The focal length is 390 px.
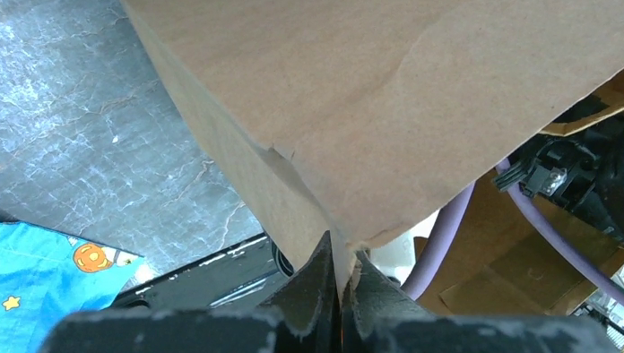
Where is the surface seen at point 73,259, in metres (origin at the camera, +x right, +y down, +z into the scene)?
(-0.221, 0.077, 0.376)

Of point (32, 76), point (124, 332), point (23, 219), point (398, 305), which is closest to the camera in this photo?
point (124, 332)

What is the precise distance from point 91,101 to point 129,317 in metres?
0.343

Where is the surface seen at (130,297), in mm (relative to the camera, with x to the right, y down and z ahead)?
(-193, 129, 427)

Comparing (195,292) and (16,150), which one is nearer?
(16,150)

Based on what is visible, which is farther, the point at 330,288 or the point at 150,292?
the point at 150,292

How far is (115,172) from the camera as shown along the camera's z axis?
0.362 m

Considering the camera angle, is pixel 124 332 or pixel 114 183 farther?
pixel 114 183

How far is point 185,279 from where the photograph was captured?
17.58 inches

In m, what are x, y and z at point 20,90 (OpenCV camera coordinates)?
(-0.215, -0.063, 0.306)

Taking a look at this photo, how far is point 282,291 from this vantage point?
0.089 meters

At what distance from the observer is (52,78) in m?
0.310

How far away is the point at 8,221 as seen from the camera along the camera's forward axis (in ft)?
1.120

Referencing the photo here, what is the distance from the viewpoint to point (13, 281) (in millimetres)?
349

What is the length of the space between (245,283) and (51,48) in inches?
12.31

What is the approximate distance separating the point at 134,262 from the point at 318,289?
1.217 feet

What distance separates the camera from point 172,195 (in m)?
0.396

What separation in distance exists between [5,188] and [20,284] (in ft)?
0.284

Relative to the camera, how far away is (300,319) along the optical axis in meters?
0.070

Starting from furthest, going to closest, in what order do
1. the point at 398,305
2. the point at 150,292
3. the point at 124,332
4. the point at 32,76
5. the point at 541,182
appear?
the point at 150,292
the point at 32,76
the point at 541,182
the point at 398,305
the point at 124,332

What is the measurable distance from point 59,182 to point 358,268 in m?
0.333

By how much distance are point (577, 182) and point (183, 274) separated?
0.393 meters

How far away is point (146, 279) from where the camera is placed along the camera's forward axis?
1.395ft
